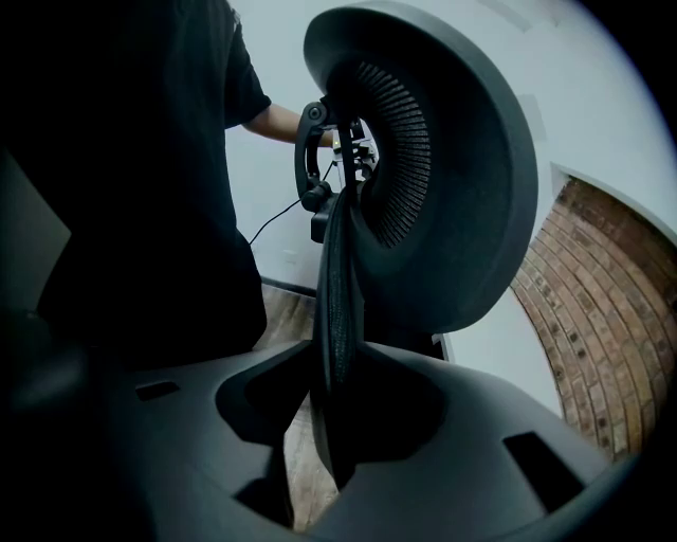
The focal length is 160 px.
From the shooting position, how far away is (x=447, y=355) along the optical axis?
36.1 centimetres

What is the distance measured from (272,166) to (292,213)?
0.930ft

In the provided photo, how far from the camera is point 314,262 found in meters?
1.085

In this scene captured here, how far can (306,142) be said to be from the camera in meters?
0.274

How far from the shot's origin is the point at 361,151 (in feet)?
1.137

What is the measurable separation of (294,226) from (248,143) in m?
0.547

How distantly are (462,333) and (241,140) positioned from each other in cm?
131.3

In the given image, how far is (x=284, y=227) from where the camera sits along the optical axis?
3.148ft

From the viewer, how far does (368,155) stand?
0.348 meters

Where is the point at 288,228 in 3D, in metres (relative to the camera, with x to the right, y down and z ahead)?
(-0.291, -0.234, 0.959)

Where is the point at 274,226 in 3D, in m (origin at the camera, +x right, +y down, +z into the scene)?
(-0.386, -0.253, 0.968)

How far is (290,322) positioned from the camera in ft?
3.663

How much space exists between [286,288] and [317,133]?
3.877 ft

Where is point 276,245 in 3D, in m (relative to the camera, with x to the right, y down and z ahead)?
(-0.400, -0.141, 1.054)

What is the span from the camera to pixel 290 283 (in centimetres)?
125.3

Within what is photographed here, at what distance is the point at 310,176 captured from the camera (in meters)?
0.333
